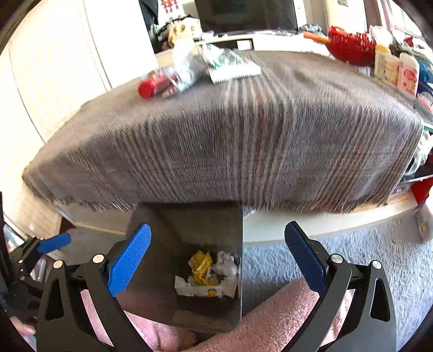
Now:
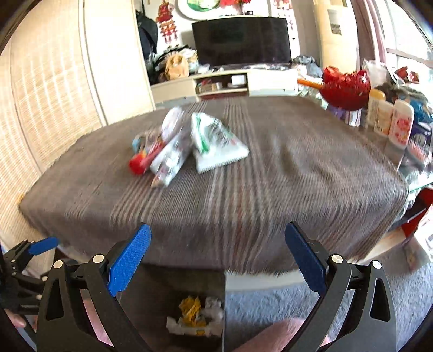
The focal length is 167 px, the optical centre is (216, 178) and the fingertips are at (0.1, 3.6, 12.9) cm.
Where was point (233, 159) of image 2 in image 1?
[246, 75]
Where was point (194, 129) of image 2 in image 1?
[206, 52]
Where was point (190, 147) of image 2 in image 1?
[202, 69]
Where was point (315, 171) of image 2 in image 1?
[330, 84]
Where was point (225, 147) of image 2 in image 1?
[237, 65]
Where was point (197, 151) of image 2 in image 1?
[209, 67]
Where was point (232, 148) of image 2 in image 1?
[245, 65]
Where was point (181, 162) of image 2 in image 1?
[193, 79]
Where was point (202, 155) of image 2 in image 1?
[216, 68]
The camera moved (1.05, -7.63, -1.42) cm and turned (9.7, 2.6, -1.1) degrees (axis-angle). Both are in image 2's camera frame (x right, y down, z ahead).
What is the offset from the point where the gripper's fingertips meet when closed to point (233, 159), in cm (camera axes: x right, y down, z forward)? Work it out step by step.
Same point in image 1: (246, 75)
Lens distortion: too large to triangulate
Depth ~ 21.9 cm
Right of the camera = (x - centre x) * depth / focal length = (233 - 216) * 21.9 / 167 = 2.2 cm
Down from the camera = (y - centre y) * depth / focal length = (159 - 178) * 21.9 / 167 = -2.5 cm
Offset = (right, down, depth) - fingertips = (2.2, -2.5, 21.9) - (0.1, 3.6, 12.9) = (2.1, -6.1, 9.0) cm
Between the fingers? no
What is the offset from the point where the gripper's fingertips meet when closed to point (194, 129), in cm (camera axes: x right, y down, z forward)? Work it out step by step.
Same point in image 1: (206, 52)
Lens distortion: too large to triangulate
Depth ~ 23.2 cm
Right of the camera ~ -3.1 cm
Down from the camera ~ -7.0 cm
Offset = (right, down, depth) - fingertips = (-3.1, -7.0, 23.2) - (0.1, 3.6, 12.9) = (-3.2, -10.6, 10.3) cm
Between the fingers? no
